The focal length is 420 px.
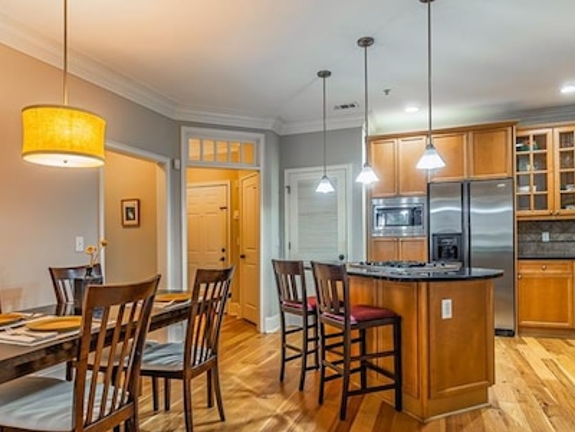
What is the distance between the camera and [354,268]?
333 cm

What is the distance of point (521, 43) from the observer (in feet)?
11.5

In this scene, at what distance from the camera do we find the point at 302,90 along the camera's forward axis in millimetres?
4385

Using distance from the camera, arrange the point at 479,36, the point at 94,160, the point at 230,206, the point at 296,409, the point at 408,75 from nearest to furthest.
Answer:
the point at 94,160 < the point at 296,409 < the point at 479,36 < the point at 408,75 < the point at 230,206

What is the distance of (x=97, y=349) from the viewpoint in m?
1.58

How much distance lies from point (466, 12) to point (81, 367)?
10.3ft

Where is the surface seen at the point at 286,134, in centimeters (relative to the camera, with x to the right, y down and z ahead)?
(-2, -105, 564)

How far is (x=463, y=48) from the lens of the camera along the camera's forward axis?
11.7 ft

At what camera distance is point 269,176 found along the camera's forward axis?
5.35 meters

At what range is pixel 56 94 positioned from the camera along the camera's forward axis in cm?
330

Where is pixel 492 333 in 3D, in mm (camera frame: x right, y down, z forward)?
(1417, 820, 2912)

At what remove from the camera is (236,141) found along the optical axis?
5.23m

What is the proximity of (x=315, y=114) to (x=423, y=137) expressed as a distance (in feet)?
4.34

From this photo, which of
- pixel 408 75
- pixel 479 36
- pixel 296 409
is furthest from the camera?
pixel 408 75

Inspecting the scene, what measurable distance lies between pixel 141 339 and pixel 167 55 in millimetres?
2539

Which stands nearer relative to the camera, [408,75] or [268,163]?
[408,75]

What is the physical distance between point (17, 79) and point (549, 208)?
5.38 m

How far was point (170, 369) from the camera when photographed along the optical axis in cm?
228

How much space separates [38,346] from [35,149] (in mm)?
1006

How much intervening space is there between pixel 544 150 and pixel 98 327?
17.0 ft

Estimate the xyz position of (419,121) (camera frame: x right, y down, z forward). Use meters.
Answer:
(1.71, -1.21, 5.70)

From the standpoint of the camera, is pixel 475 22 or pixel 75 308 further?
pixel 475 22

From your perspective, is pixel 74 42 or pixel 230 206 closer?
pixel 74 42
